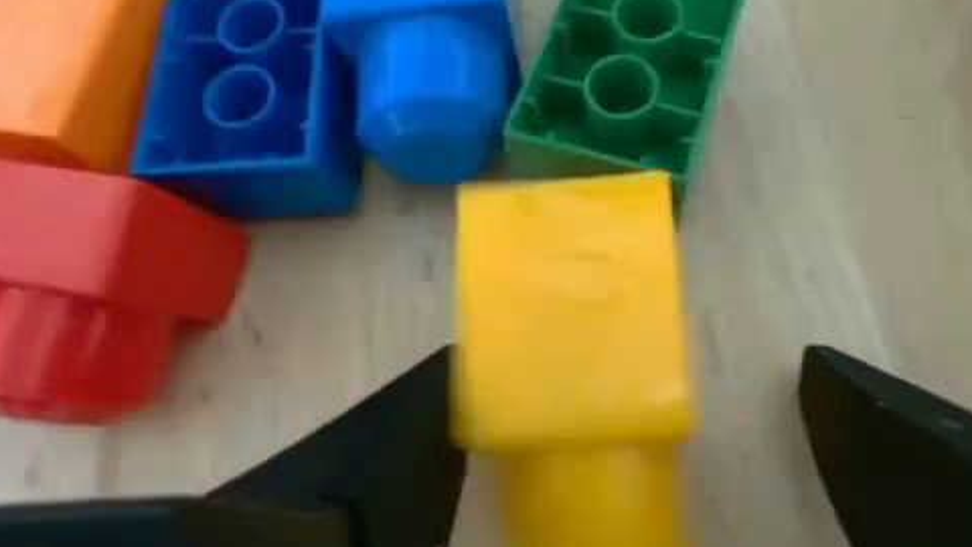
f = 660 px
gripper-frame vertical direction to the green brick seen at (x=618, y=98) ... Up.
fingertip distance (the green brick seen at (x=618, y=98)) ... 4.7 cm.
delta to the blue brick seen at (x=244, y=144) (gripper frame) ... Left 6.8 cm, then up 3.5 cm, then forward 1.5 cm.
